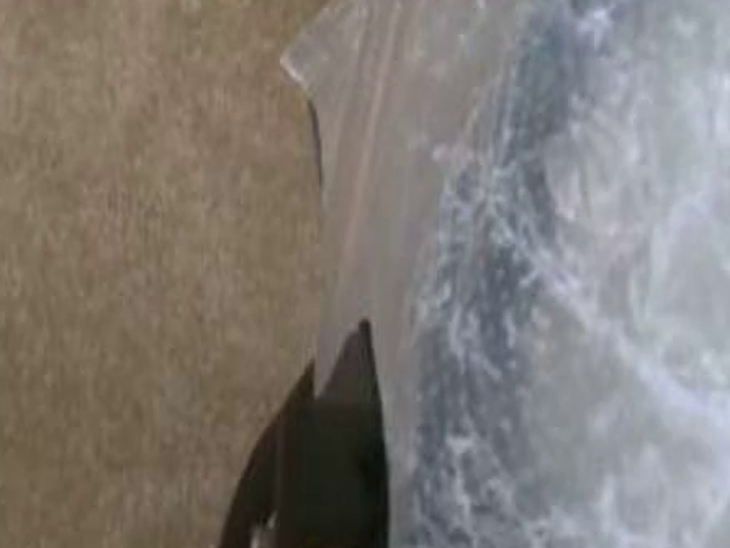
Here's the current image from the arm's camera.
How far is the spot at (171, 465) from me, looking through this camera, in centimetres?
The spot at (171, 465) sits about 37.2 centimetres away.
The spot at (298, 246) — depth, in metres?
0.452 metres, roughly.
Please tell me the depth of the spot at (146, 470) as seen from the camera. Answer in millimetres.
Somewhere near 367 millimetres.
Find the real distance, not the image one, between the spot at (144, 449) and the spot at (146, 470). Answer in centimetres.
About 0.8 centimetres.
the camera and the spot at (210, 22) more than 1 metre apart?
No
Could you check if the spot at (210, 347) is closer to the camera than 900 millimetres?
Yes
